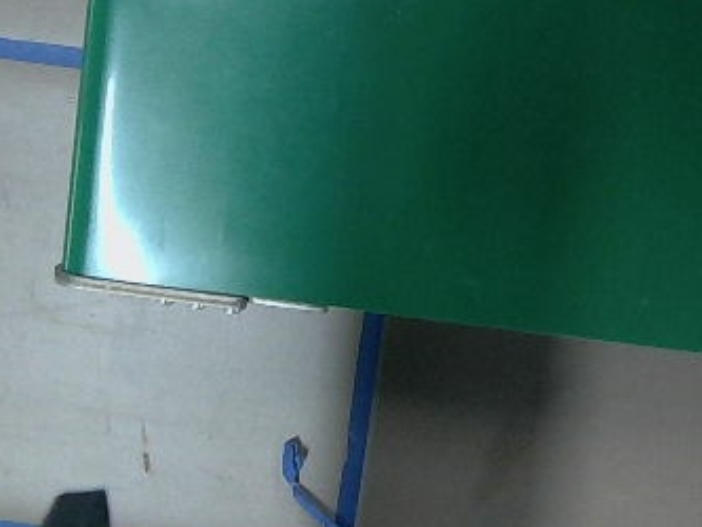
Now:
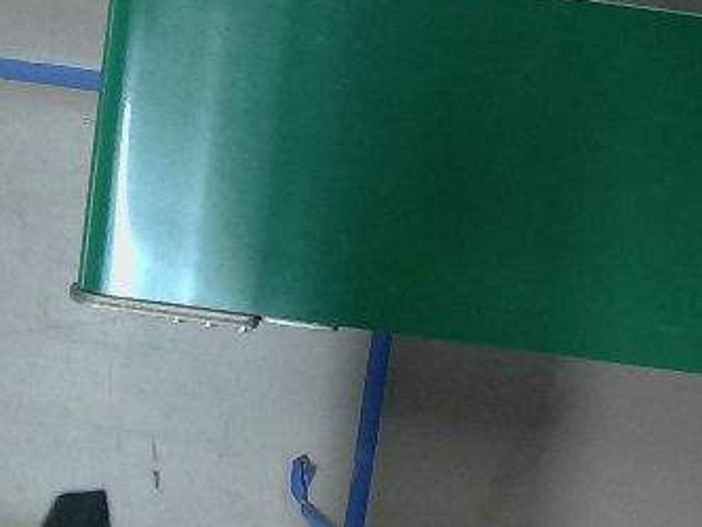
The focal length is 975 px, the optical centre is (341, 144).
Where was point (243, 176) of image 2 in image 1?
[229, 154]
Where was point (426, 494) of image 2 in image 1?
[420, 475]
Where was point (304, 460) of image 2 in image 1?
[296, 442]
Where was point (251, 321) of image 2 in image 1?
[240, 302]
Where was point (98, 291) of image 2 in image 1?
[83, 273]
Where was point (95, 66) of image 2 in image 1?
[78, 43]
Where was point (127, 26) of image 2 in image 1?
[109, 1]
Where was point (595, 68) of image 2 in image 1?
[590, 41]
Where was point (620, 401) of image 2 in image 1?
[616, 381]
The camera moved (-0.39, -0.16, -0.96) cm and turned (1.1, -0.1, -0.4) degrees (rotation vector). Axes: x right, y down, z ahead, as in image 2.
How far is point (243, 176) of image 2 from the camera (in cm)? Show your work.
In image 1: (229, 154)
Lens distortion: small
Corrected for the turn = (229, 154) rotated by (-1.1, 0.1, 0.4) degrees = (231, 172)
Disparity in x = 231 - 243 = -12 px
Pixels from centre = 231 - 341 = -110 px
Depth = (focal length * move right - pixels from centre * move ahead) / disparity = (975 * (-0.39) - (-110) * (-0.96)) / (-12) = (-380.25 - 105.6) / (-12) = -485.85 / (-12) = 40.5 cm
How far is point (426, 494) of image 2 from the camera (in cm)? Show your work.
In image 1: (420, 475)
Lens distortion: small
Corrected for the turn = (420, 475) rotated by (-1.1, 0.1, 0.4) degrees = (420, 497)
Disparity in x = 420 - 426 = -6 px, too small to triangulate
Estimated depth: about 48.9 cm
